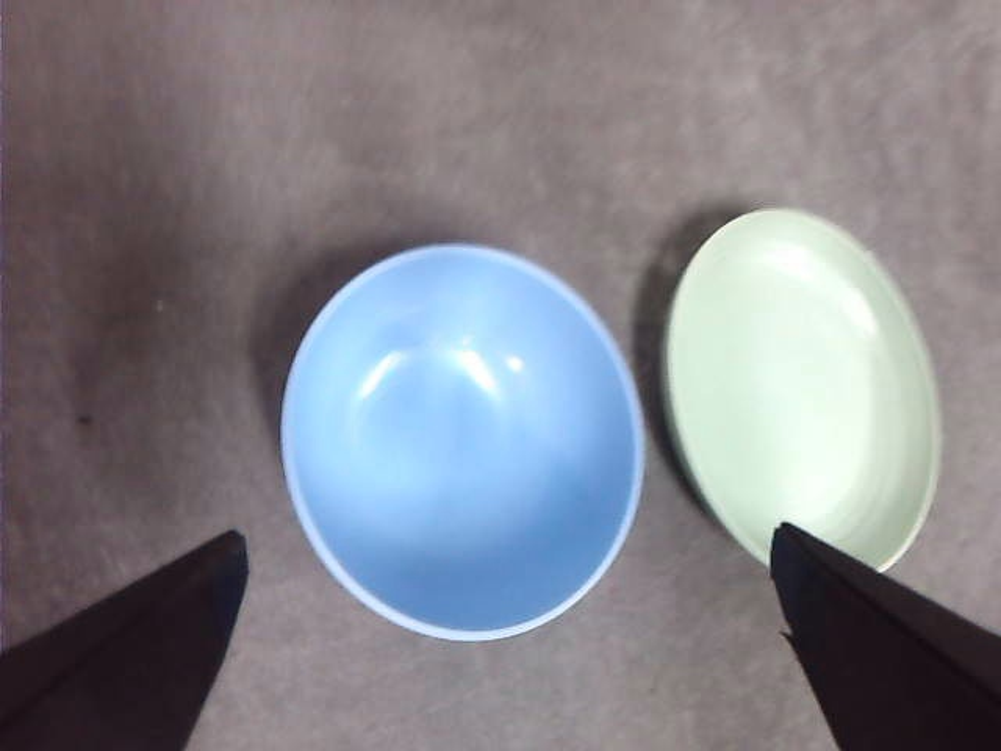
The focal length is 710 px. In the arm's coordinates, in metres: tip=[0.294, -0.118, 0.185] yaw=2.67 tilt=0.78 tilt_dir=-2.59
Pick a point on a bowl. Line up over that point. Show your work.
Bowl: at (462, 440)
Spot straight below the gripper: (351, 565)
Gap right in the image ≈ 0.055 m
Gap up in the image ≈ 0.051 m
Image right, in the arm's axes = (cos(yaw), sin(yaw)) = (cos(2.67), sin(2.67)) = (-0.891, 0.454)
Image up, in the arm's axes = (-sin(yaw), cos(yaw)) = (-0.454, -0.891)
Move = gap right × image right + gap up × image up = 0.055 × (-0.891, 0.454) + 0.051 × (-0.454, -0.891) = (-0.072, -0.020) m
Goal = tip + move = (0.294, -0.118) + (-0.072, -0.020) = (0.222, -0.138) m
Distance to move = √((-0.072)² + (-0.020)²) = 0.075 m
Lined up already (within 0.02 m)? 0.075 ≥ 0.02, so no
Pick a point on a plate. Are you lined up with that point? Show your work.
Plate: at (801, 384)
Spot straight below the gripper: (351, 565)
Gap right in the image ≈ 0.256 m
Gap up in the image ≈ 0.099 m
Image right, in the arm's axes = (cos(yaw), sin(yaw)) = (cos(2.67), sin(2.67)) = (-0.891, 0.454)
Image up, in the arm's axes = (-sin(yaw), cos(yaw)) = (-0.454, -0.891)
Move = gap right × image right + gap up × image up = 0.256 × (-0.891, 0.454) + 0.099 × (-0.454, -0.891) = (-0.273, 0.028) m
Goal = tip + move = (0.294, -0.118) + (-0.273, 0.028) = (0.021, -0.090) m
Distance to move = √((-0.273)² + 0.028²) = 0.274 m
Lined up (within 0.02 m)? 0.274 ≥ 0.02, so no
